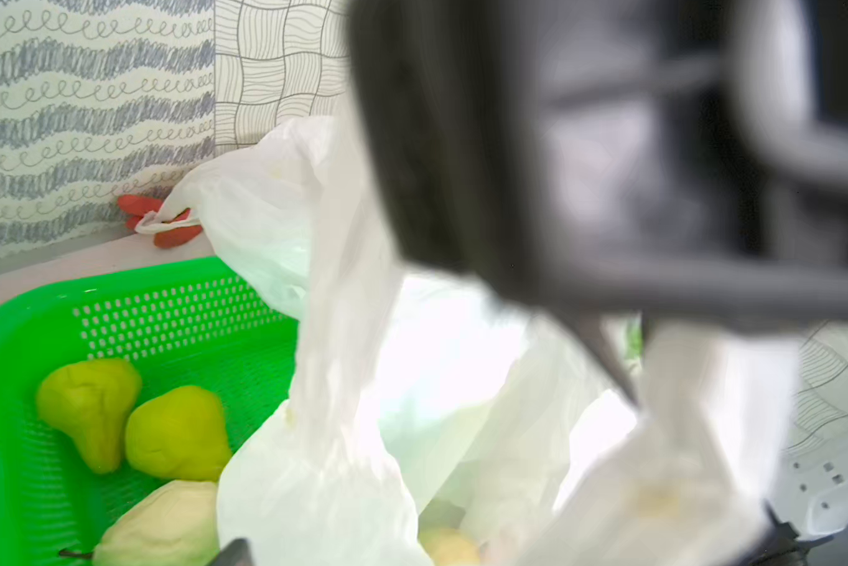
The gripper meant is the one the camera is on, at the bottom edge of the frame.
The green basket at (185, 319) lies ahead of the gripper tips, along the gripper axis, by 12 in.
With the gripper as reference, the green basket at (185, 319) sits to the left.
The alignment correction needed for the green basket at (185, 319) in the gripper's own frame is 10 in left and 4 in down.
